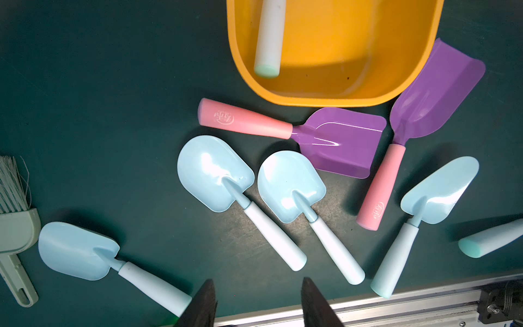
Question: Estimate the left/right move needed to align the gripper with the yellow plastic tub at (358, 45). No need to be exact. Tell me briefly.
Answer: It comes to 11 cm right.

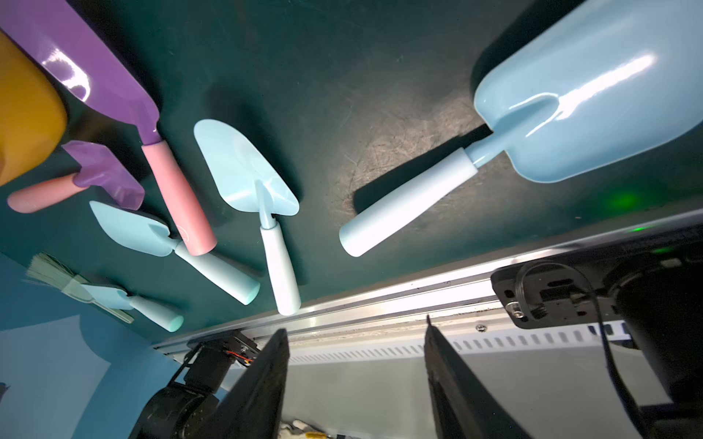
Question: Estimate the left/right move needed to align the gripper with the purple shovel at (62, 48). No need to be exact. Tell me briefly.
Answer: It comes to 19 cm left.

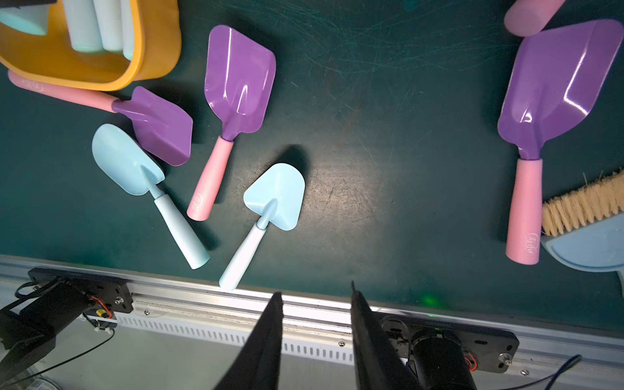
Question: Estimate the left/right move needed to align the gripper with the purple shovel at (564, 58). No need to be exact. Tell me briefly.
Answer: It comes to 21 cm right.

